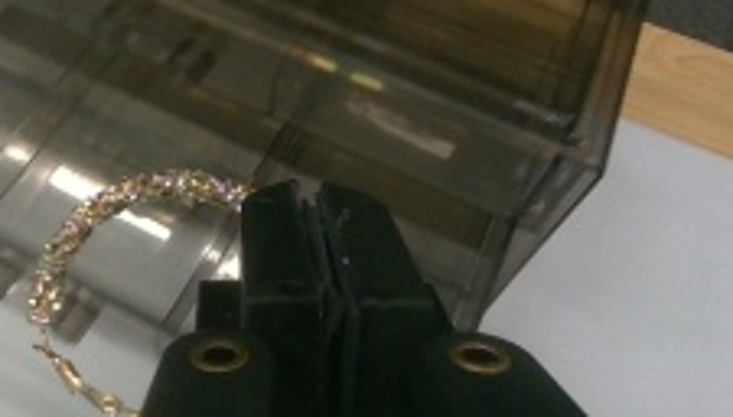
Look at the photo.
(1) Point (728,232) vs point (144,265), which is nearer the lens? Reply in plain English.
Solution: Point (144,265) is nearer.
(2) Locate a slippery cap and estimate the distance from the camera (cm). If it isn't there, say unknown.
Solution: unknown
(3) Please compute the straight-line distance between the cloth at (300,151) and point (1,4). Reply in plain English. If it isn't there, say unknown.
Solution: unknown
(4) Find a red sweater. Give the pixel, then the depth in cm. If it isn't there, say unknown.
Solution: unknown
